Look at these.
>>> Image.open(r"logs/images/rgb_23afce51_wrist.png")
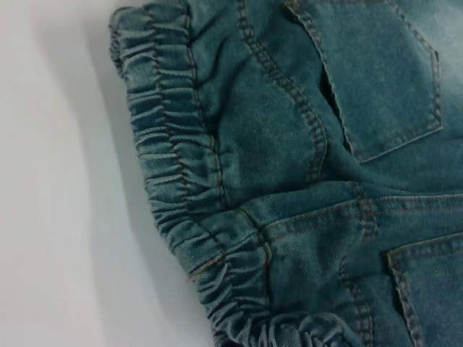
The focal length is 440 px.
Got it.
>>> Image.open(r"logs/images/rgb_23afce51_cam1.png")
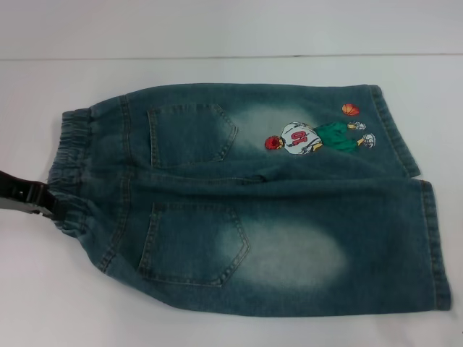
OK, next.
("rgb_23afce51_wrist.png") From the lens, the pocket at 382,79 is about 12.6 inches away.
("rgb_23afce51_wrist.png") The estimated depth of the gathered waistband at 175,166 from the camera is 8.5 inches.
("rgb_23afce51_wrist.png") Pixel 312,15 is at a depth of 11.5 inches.
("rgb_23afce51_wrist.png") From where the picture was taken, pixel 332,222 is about 9.5 inches away.
